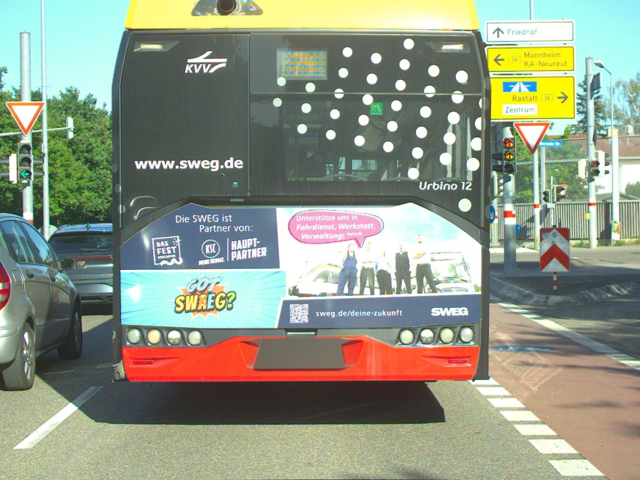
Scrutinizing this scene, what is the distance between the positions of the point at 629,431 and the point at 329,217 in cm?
263

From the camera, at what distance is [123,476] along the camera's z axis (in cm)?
810

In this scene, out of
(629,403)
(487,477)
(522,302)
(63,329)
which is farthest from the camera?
(522,302)

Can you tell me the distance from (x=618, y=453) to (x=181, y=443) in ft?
9.42

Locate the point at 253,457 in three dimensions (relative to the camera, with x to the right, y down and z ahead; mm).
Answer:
(-418, 1351, 8573)

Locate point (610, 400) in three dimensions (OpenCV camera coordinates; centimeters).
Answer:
(243, 133, 1143)

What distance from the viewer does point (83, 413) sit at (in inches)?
417

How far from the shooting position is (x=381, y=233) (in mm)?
9046

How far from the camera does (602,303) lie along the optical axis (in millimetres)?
23111

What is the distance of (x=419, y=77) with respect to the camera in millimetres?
8956

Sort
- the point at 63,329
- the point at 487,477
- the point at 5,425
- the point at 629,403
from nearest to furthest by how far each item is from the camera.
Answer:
the point at 487,477, the point at 5,425, the point at 629,403, the point at 63,329

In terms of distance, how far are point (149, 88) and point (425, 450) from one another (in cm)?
299

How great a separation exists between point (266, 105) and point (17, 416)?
3.41 meters

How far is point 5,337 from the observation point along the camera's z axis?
37.7 ft

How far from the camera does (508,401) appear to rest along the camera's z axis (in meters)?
11.3

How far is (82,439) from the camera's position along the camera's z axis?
9.42m

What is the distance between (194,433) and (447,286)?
201 cm

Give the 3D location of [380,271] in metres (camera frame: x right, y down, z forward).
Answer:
(0.40, 0.21, 9.05)

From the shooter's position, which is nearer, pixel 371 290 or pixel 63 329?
pixel 371 290

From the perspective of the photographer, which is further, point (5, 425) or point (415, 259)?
point (5, 425)

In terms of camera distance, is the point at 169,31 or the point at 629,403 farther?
the point at 629,403

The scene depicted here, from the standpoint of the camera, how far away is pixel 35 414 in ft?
34.8

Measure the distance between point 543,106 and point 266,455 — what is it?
23.0 meters
